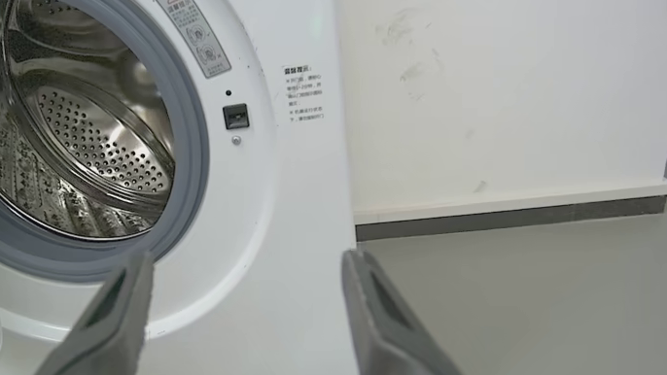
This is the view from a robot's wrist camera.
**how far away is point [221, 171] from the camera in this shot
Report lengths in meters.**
0.469 meters

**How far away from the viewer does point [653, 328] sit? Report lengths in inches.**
33.4 inches

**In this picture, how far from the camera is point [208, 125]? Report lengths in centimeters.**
45.1 centimeters

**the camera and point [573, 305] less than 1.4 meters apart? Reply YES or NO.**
YES

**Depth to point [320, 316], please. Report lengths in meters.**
0.522 meters

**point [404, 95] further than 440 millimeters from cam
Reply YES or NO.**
YES

